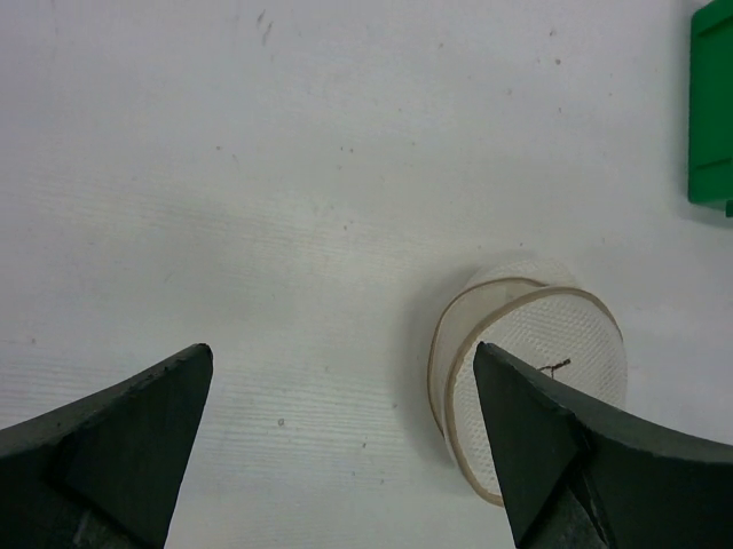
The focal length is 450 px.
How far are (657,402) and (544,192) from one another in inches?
9.70

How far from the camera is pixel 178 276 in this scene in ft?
0.930

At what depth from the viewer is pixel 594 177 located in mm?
426

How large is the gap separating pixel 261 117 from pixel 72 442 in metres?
0.272

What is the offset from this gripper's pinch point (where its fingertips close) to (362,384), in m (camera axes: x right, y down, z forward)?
(0.000, 0.054, 0.179)

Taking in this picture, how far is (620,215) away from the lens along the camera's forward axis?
43.7 cm

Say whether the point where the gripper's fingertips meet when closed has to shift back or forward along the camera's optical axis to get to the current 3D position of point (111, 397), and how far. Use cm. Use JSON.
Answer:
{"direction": "back", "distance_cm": 5.1}

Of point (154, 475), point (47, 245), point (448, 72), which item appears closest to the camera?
point (154, 475)

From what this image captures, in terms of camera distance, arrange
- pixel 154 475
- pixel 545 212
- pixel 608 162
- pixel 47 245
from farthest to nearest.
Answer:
pixel 608 162
pixel 545 212
pixel 47 245
pixel 154 475

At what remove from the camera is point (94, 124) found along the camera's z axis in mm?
269

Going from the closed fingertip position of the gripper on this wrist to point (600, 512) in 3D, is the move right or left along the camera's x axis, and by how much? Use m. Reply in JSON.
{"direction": "right", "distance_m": 0.046}

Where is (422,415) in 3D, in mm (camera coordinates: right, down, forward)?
(37, 106, 345)

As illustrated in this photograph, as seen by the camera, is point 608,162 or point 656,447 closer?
point 656,447

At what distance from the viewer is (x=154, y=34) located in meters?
0.284

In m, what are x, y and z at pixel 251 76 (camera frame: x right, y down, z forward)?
(-0.085, -0.140, 0.306)

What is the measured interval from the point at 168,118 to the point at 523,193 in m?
0.286

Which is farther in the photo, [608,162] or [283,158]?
[608,162]

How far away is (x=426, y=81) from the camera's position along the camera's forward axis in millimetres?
360

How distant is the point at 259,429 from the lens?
0.298 metres

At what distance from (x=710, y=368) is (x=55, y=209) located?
612 mm

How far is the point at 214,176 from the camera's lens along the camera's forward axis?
294mm

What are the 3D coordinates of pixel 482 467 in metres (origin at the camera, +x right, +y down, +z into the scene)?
(0.078, 0.136, 0.320)

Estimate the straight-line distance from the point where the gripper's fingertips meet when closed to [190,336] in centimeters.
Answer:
17.5

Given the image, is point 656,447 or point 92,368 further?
point 92,368

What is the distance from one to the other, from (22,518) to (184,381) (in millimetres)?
60

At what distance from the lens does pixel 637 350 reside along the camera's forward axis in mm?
438

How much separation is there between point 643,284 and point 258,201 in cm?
38.2
